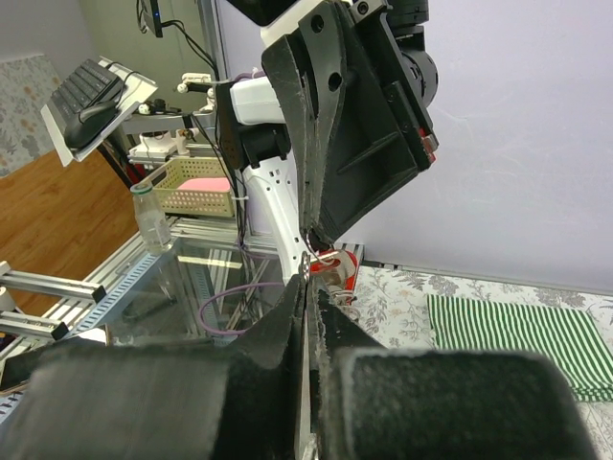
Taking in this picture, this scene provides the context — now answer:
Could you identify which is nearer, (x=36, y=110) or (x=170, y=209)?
(x=170, y=209)

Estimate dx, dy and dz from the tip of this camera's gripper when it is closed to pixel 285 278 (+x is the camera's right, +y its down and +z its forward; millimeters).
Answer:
(-36, 49, 428)

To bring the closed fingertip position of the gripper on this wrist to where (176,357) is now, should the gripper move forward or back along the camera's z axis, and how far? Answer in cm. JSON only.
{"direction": "back", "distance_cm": 11.5}

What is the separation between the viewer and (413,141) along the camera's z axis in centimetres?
19.8

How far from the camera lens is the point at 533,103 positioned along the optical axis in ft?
2.09

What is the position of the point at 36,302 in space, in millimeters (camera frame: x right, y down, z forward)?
(-1051, 262, 1427)

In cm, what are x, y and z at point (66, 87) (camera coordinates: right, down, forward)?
(-53.5, -32.3, 81.6)

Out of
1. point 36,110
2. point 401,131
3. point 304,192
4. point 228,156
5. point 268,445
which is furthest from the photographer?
point 36,110

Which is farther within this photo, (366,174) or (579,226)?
(579,226)

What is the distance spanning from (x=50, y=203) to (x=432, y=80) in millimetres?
2159

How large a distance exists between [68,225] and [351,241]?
1784 mm

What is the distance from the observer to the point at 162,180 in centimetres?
112.5

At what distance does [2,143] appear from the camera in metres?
1.74

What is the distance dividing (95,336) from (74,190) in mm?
1687

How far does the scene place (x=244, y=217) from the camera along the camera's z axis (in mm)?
901

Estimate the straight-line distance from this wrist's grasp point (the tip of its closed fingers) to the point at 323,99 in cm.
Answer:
9.1

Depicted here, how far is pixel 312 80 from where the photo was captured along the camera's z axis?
7.63 inches

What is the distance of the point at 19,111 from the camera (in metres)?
1.82

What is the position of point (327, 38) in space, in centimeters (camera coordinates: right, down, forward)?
(0.8, -9.6, 18.3)

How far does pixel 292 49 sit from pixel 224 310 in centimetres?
62.1

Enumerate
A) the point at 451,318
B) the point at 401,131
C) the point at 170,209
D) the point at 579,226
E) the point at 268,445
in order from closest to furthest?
1. the point at 268,445
2. the point at 401,131
3. the point at 451,318
4. the point at 579,226
5. the point at 170,209

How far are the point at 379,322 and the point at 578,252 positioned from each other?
446 millimetres

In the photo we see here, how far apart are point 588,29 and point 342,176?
63.4 cm

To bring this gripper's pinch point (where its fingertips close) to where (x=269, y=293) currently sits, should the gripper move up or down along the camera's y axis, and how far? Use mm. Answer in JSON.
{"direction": "down", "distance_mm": 105}

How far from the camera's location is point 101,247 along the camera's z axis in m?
2.20

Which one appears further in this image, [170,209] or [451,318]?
[170,209]

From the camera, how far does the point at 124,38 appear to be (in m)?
2.26
